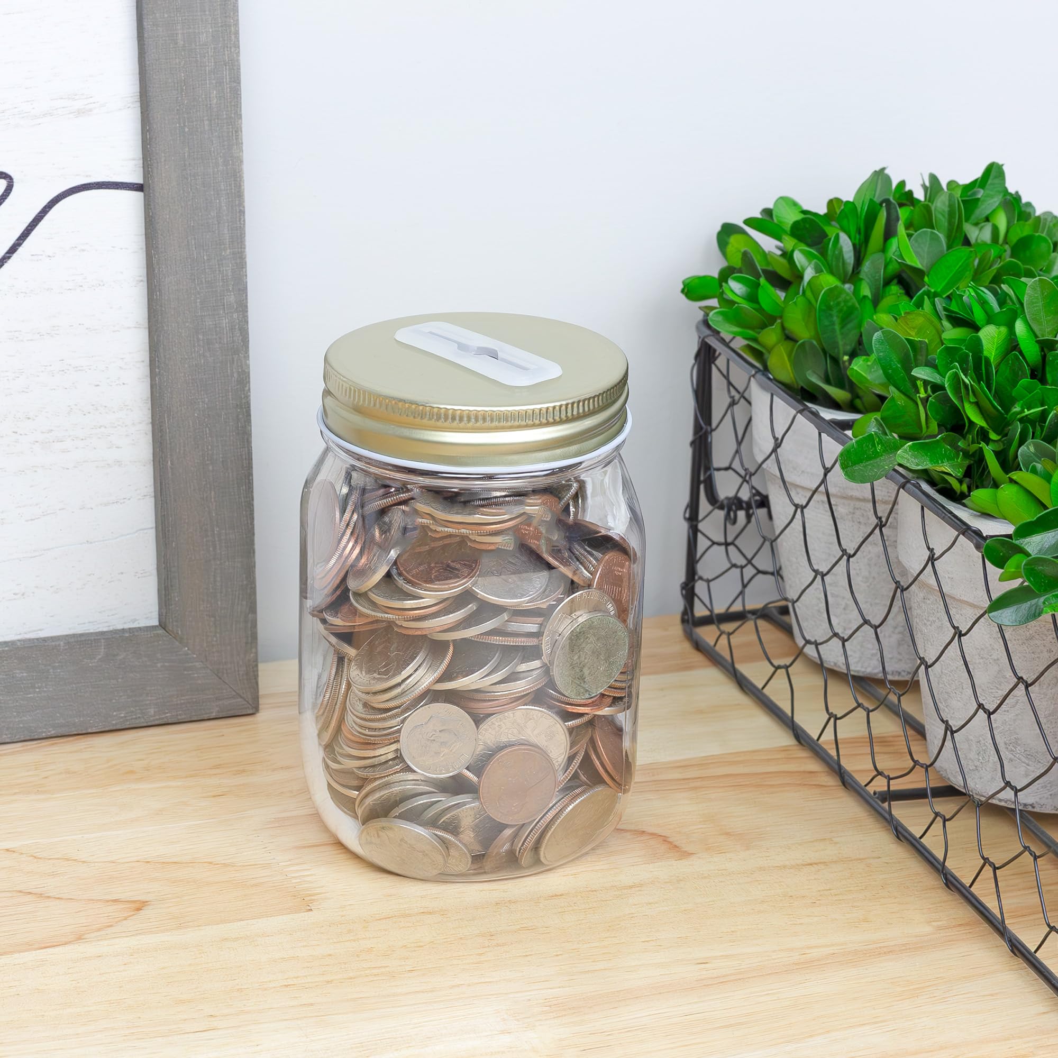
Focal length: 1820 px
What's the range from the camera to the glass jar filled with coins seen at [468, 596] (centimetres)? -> 42.3 cm.
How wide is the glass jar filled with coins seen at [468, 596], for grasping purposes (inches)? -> 3.1 in.
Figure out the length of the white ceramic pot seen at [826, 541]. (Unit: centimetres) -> 9.1 cm.
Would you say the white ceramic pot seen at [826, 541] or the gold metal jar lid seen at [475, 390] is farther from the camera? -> The white ceramic pot.
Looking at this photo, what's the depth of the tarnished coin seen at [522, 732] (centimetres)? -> 43.3 cm.
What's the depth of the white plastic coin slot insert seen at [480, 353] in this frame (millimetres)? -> 437 mm.
